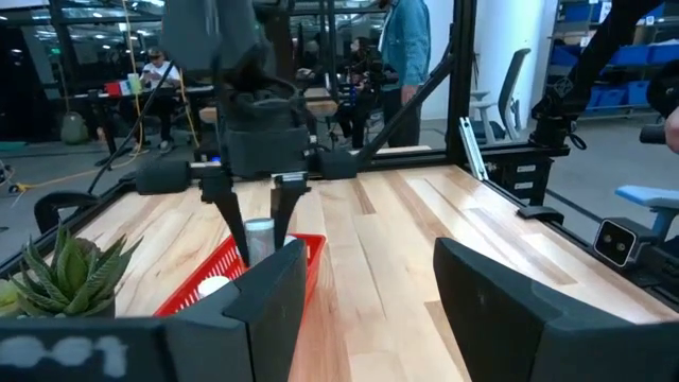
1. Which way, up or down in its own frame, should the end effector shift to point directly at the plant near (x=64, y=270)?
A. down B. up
A
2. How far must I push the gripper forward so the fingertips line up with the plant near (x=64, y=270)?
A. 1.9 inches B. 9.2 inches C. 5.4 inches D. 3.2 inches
C
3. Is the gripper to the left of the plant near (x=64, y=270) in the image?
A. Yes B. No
B
